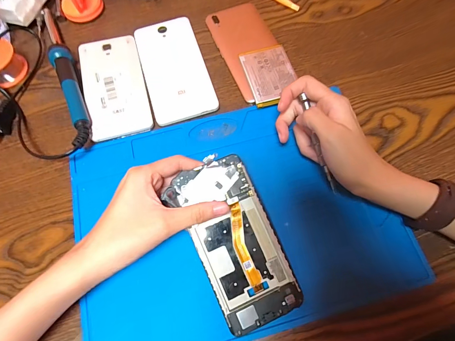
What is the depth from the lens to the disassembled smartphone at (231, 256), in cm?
25.3
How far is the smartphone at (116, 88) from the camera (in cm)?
33.9
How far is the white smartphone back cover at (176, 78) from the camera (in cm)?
34.9
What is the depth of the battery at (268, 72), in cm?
33.8
